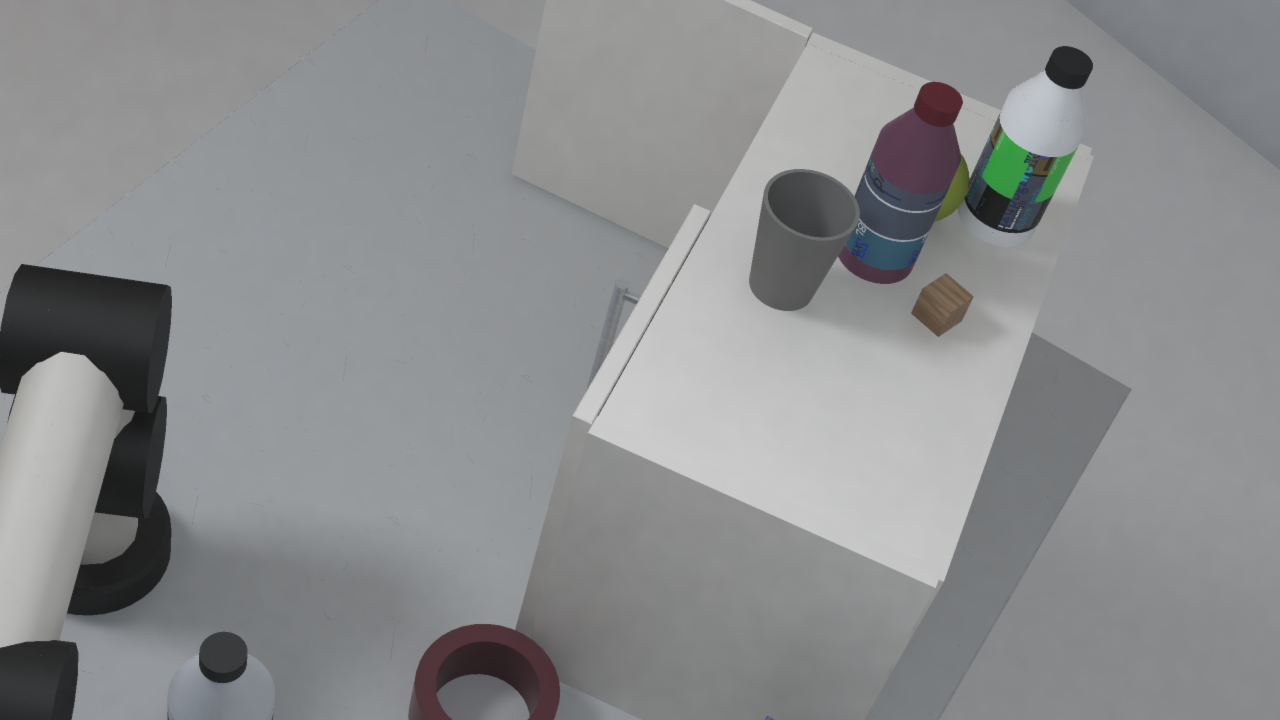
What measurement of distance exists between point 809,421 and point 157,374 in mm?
442

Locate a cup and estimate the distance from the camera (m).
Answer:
(793, 254), 1.244 m

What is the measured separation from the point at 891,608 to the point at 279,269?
680 millimetres

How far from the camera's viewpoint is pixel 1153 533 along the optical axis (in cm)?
263.2

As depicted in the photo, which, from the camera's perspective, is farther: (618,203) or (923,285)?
(618,203)

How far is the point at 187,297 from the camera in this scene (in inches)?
62.18

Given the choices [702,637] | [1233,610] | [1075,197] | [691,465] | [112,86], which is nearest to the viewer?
[691,465]

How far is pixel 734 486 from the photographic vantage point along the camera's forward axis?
46.80 inches

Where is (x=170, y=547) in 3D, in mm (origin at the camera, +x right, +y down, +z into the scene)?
(-356, 142, 1404)

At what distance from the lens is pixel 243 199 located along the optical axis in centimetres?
166.4

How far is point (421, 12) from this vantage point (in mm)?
1873

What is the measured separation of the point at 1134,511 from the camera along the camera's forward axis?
2.651 meters

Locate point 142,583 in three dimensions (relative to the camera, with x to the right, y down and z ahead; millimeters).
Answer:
(-367, 165, 1368)

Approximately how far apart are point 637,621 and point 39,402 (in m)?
0.435

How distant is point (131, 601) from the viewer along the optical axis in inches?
54.09

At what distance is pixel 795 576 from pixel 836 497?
0.198 feet

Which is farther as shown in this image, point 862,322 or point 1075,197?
point 1075,197

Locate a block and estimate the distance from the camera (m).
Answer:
(942, 304), 1.293 m

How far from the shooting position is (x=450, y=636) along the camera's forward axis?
4.467 ft
